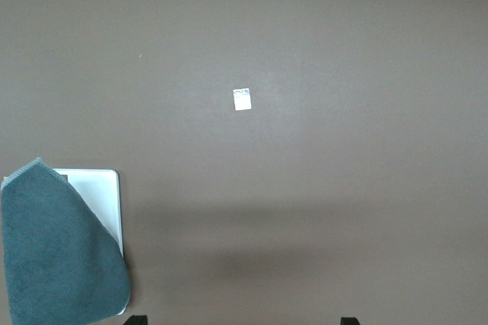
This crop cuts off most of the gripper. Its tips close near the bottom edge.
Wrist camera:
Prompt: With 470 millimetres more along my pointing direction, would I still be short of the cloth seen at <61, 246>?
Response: no

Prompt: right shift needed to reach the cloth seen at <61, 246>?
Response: no

